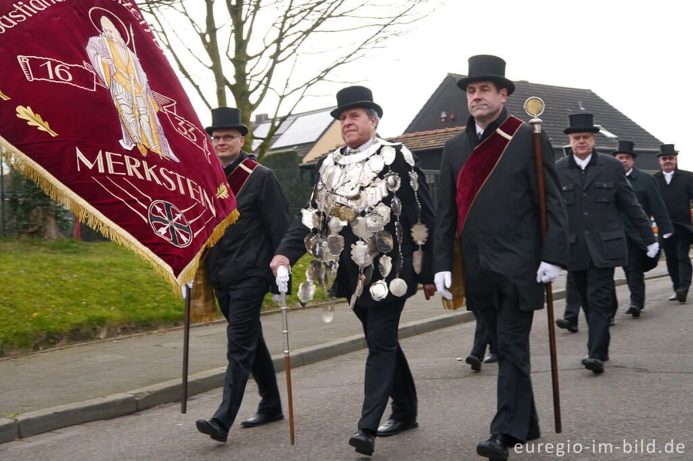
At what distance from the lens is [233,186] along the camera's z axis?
206 inches

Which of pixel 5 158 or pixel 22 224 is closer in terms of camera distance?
pixel 5 158

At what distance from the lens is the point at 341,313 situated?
10.7 m

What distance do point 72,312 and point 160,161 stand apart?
487 centimetres

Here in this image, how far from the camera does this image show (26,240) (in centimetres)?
1168

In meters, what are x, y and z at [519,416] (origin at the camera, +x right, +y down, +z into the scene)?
(0.92, 0.99, 3.98)

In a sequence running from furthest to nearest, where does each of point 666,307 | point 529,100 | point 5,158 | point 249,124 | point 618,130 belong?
point 618,130, point 249,124, point 666,307, point 529,100, point 5,158

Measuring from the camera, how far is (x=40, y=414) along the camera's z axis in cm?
540

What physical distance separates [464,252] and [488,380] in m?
2.24

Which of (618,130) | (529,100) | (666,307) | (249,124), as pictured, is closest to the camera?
(529,100)

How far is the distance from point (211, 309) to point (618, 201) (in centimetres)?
388

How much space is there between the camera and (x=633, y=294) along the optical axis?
954cm

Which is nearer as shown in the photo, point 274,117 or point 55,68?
point 55,68

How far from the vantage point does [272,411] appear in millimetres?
5254

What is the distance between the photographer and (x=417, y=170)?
4.63m

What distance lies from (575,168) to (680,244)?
4.73 metres

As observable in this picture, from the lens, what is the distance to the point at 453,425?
4.87 meters

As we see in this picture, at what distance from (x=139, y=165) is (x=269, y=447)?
74.0 inches

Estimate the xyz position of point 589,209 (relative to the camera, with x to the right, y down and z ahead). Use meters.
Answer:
(2.21, -0.19, 6.79)

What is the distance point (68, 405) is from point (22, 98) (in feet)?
8.93

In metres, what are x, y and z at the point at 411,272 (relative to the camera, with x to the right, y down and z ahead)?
(0.39, 0.26, 4.53)

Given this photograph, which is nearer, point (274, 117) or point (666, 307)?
point (666, 307)

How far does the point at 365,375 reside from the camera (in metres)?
4.38
